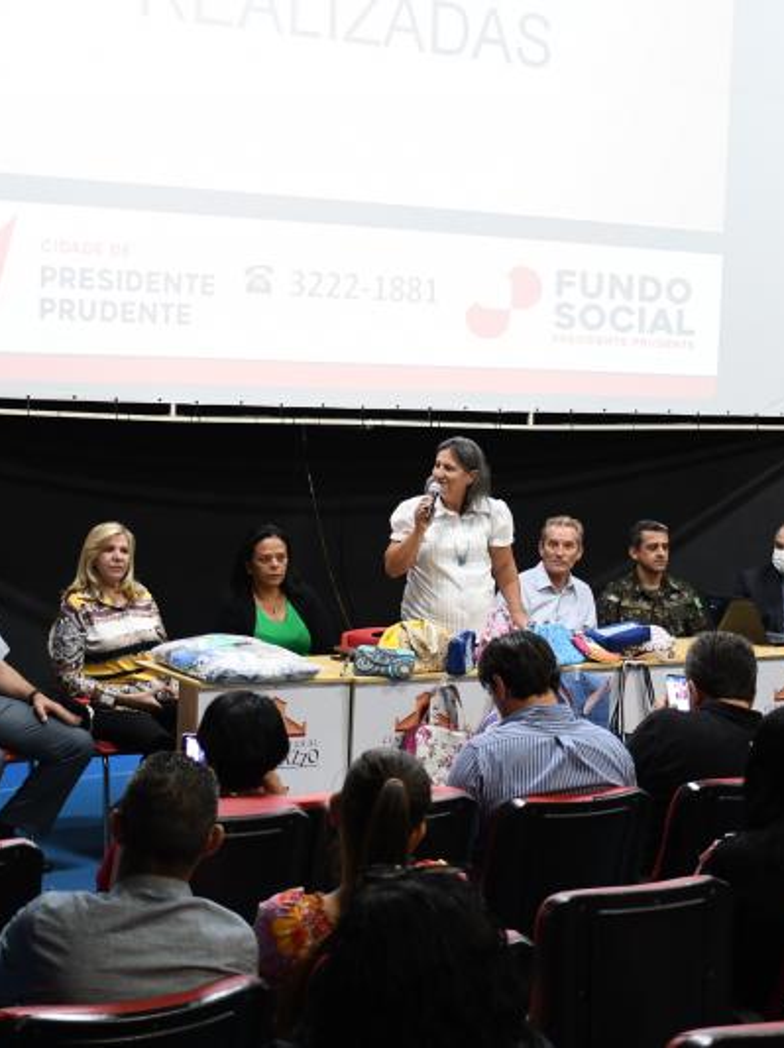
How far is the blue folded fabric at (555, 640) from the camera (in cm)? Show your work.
Opposite edges: (545, 623), (579, 664)
Real size ≈ 19.0 cm
Size in pixels = √((579 − 545)² + (664 − 623)²) = 53 px
Focal length ≈ 1580 px
Distance from the camera = focal length × real size ÷ size in pixels = 1580 × 19.0 ÷ 53 = 566.4 cm
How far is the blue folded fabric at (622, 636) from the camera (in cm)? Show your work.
Opposite edges: (585, 636), (651, 628)
Real size ≈ 24.1 cm
Size in pixels = √((651 − 585)² + (636 − 628)²) = 66 px
Distance from the camera = focal length × real size ÷ size in pixels = 1580 × 24.1 ÷ 66 = 576.9 cm
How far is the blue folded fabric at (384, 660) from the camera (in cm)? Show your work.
Opposite edges: (351, 659), (416, 666)
Real size ≈ 21.7 cm
Size in pixels = √((416 − 351)² + (666 − 659)²) = 65 px
Distance from the camera = focal length × real size ÷ size in pixels = 1580 × 21.7 ÷ 65 = 527.5 cm
